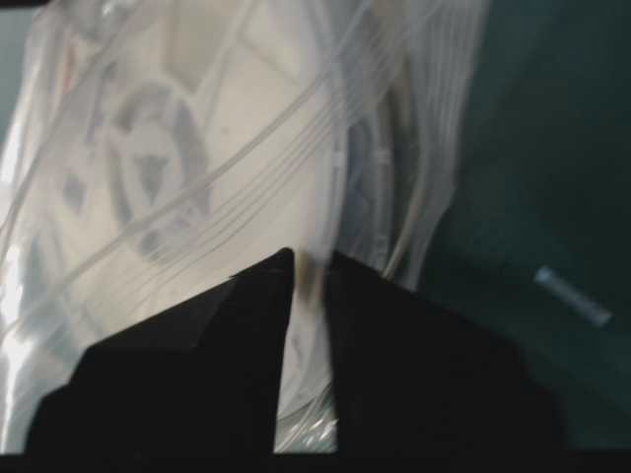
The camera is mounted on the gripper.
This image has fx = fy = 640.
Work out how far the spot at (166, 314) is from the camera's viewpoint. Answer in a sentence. Seen from the camera, the spot at (166, 314) lies at a depth of 4.7 inches.
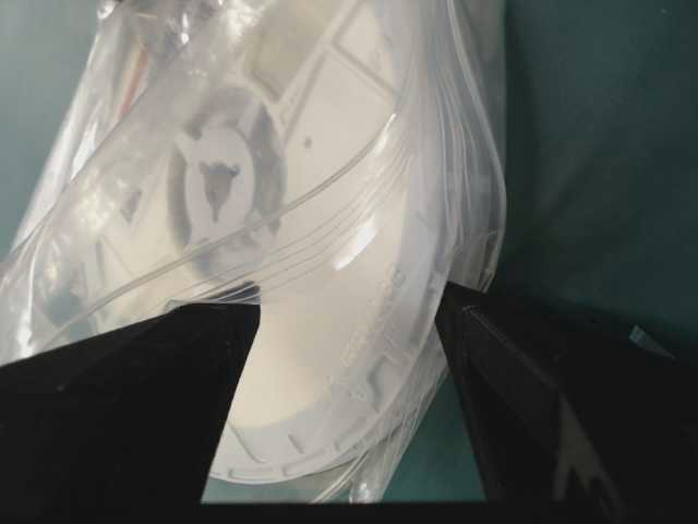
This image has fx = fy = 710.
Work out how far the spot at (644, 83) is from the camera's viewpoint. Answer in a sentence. Seen from the camera, the spot at (644, 83) lies at a depth of 5.4 inches.
